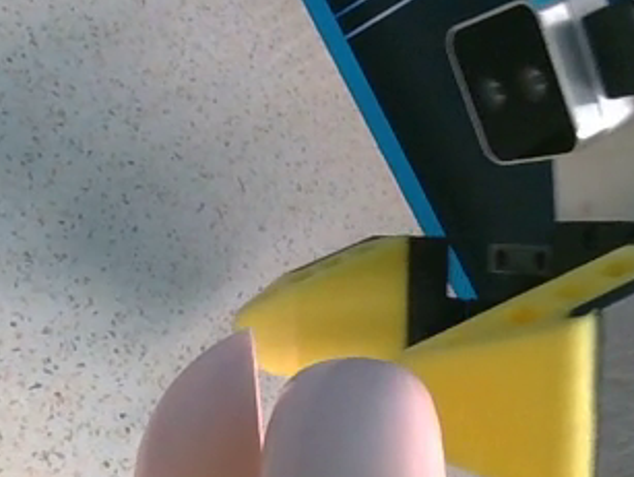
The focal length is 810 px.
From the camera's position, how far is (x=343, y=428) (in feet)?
0.266

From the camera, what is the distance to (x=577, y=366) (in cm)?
13.3

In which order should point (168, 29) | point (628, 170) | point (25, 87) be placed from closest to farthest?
point (628, 170) → point (25, 87) → point (168, 29)

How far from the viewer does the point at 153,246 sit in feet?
1.161

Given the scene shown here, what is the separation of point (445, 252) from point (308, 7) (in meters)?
0.416

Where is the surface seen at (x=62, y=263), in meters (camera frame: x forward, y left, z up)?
(0.307, 0.096, -0.010)

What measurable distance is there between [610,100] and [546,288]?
72 mm

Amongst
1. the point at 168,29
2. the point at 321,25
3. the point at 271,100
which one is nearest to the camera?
the point at 168,29

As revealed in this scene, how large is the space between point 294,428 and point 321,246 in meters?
0.394

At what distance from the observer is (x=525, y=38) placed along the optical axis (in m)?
0.210

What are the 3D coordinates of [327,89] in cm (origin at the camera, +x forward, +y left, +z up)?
(57.3, -0.8, 10.4)

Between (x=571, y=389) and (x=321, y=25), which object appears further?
(x=321, y=25)

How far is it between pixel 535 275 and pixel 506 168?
422 mm

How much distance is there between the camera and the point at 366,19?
65.7cm

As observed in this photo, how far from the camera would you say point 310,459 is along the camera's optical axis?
0.261 ft

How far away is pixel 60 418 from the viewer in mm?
276

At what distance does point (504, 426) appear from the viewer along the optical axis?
0.137m

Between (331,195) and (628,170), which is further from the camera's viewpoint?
(331,195)

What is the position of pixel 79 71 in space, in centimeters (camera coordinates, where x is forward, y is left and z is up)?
(36.1, 10.4, 7.3)

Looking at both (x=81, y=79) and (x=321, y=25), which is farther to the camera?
(x=321, y=25)

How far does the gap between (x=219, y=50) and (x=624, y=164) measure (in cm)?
30.1

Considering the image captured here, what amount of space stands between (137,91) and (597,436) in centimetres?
30.7

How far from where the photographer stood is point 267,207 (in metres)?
0.444
